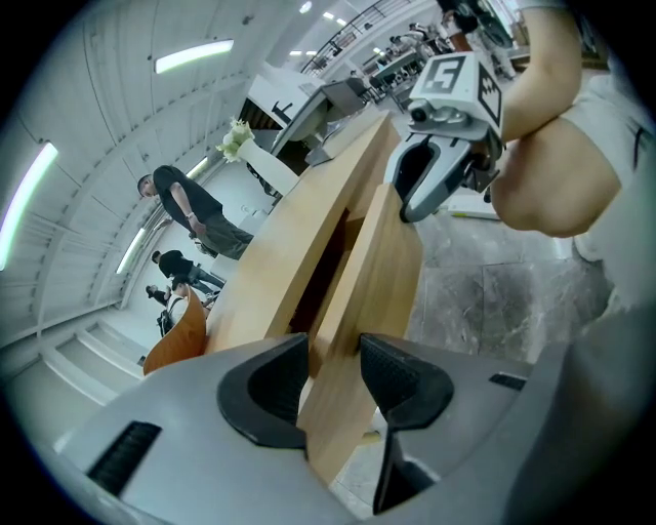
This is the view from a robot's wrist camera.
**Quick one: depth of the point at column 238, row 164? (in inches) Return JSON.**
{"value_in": 163.3}

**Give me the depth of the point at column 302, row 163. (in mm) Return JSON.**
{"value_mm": 1404}

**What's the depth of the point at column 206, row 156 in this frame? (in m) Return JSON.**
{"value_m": 2.886}

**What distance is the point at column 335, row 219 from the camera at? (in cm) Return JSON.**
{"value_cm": 15.9}

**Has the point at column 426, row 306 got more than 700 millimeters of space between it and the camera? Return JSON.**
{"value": false}

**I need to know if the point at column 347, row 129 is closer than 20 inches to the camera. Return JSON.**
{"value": true}

